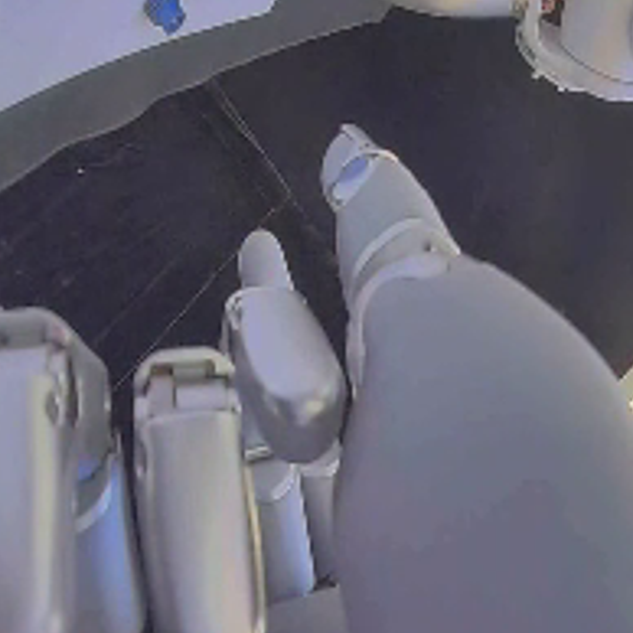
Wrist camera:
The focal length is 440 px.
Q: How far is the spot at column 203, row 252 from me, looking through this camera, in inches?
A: 33.0 inches
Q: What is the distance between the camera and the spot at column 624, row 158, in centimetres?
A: 93.3 centimetres
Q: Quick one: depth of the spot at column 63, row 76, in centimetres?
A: 23.6 centimetres
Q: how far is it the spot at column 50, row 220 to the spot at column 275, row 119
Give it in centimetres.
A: 48.5 centimetres
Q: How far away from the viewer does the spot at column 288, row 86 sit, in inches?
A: 36.7 inches
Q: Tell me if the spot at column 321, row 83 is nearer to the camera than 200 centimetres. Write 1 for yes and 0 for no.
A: 1
